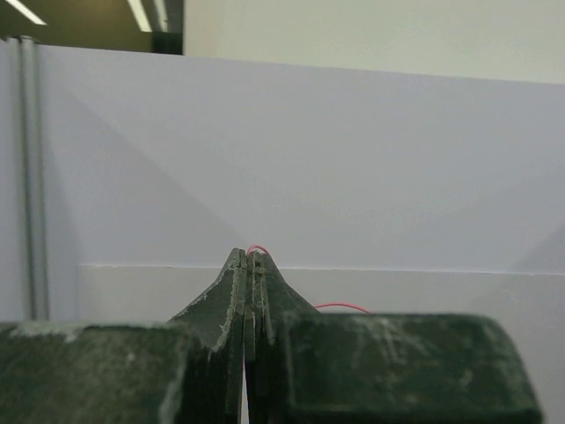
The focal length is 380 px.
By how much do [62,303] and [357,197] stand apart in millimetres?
542

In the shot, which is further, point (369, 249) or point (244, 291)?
point (369, 249)

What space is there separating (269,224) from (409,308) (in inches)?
12.52

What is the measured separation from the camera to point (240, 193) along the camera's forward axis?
65.1 centimetres

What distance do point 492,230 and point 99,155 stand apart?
2.374ft

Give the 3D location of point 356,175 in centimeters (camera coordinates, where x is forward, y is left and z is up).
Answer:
(68.4, -12.9, 6.5)

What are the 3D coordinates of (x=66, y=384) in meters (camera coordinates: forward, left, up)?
(0.029, 0.017, -0.014)

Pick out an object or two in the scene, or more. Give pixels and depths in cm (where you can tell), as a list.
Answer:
- red cable [258,247]
- wall [380,168]: 69.0 cm

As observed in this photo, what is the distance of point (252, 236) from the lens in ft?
2.182

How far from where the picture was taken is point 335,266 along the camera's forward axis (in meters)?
0.701

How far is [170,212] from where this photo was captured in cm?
63.5

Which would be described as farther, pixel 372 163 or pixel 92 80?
pixel 372 163

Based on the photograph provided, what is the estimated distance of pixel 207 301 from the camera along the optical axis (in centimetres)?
9.3

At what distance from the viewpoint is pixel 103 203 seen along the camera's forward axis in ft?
2.015

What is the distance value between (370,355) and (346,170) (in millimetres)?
660

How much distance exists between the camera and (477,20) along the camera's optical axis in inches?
33.15

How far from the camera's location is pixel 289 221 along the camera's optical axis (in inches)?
26.50

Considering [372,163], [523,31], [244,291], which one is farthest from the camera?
[523,31]
